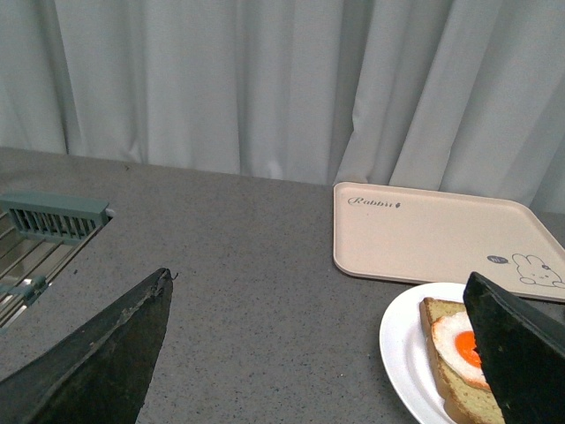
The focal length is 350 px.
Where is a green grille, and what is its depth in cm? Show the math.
Position in the image: (48, 225)
Edge pixels: (49, 241), (56, 194)
Span in the image = sqrt((56 - 49)^2 + (241 - 194)^2) = 48 px
Real span ≈ 8.3 cm
Depth = focal length * real span / span in the image = 350 * 8.3 / 48 = 60.5 cm
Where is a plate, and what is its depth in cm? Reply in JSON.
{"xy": [402, 345], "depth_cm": 38.0}
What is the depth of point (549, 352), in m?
0.070
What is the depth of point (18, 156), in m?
0.755
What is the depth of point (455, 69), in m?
0.558
